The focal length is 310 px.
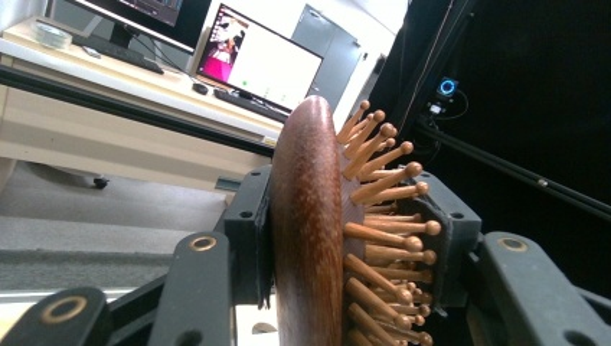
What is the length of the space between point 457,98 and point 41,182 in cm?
201.0

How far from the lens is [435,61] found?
131.9cm

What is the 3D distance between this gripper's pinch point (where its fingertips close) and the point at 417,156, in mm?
1479

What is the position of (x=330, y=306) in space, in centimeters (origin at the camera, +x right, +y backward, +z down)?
(0.6, -7.1, 3.0)

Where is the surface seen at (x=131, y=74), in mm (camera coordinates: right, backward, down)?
(-645, -1148, -365)

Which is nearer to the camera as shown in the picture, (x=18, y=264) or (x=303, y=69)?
(x=18, y=264)

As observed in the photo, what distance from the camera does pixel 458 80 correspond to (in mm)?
1383

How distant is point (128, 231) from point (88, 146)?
0.493 metres

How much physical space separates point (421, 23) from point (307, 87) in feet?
2.387

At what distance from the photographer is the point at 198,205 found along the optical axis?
1.987m

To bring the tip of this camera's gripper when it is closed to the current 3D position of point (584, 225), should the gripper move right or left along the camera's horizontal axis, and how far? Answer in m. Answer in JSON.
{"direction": "right", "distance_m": 0.835}

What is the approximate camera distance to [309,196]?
74 millimetres

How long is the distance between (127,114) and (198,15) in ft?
2.715

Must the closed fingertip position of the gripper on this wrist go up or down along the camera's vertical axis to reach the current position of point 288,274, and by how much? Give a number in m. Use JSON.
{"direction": "down", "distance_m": 0.017}

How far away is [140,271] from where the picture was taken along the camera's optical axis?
1314 millimetres

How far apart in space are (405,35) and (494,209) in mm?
772

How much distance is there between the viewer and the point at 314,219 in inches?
2.84

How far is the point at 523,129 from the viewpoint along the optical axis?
114.3cm

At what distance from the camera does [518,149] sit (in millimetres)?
1142

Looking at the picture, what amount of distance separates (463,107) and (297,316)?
1.489 metres

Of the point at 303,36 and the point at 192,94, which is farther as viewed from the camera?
the point at 303,36

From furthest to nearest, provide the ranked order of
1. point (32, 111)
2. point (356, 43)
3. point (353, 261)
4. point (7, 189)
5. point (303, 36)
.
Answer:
point (356, 43)
point (303, 36)
point (7, 189)
point (32, 111)
point (353, 261)

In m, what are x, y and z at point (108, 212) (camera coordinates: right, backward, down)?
(-0.980, -1.542, 0.196)

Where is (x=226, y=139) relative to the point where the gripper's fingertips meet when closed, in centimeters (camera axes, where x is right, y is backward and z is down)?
(-28.0, -95.2, -12.3)

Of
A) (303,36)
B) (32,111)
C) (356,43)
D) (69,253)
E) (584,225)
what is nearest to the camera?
(584,225)

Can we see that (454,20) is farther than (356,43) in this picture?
No

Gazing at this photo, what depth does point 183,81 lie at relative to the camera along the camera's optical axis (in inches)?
57.23
